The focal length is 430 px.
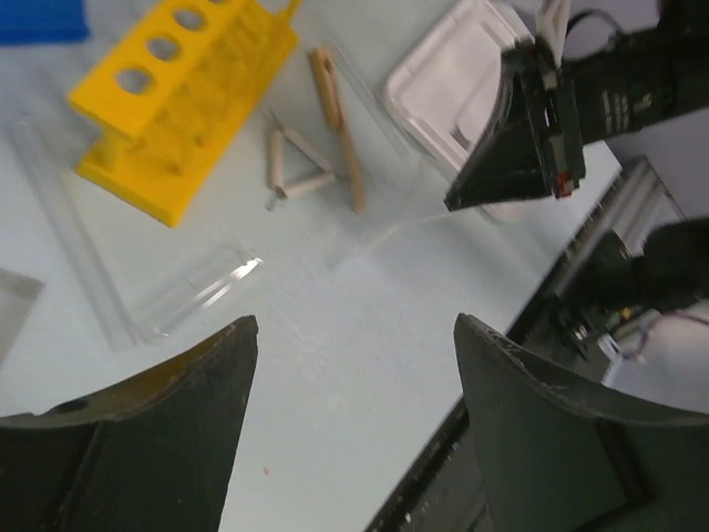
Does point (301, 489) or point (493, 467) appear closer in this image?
point (493, 467)

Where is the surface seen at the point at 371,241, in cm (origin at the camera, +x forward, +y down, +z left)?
(41.8, -2.7, -1.3)

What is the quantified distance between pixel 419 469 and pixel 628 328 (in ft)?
1.13

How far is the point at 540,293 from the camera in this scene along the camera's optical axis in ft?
1.69

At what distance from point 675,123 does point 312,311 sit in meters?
0.66

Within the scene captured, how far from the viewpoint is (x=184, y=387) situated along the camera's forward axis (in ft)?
0.30

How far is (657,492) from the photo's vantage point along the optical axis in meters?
0.06

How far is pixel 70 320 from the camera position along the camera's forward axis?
0.28 meters

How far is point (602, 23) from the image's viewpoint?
65.2 centimetres

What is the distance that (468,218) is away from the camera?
0.49 m

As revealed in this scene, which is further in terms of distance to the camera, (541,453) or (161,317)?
(161,317)

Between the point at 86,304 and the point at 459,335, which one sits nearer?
the point at 459,335

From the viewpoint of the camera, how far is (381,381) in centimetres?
38.4

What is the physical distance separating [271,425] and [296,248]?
14.5 cm

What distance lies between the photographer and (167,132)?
33.3 cm

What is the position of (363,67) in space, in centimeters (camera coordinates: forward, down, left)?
(47.2, -22.2, -0.6)

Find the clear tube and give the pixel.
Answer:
(204, 294)

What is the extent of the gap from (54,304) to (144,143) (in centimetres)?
13.0
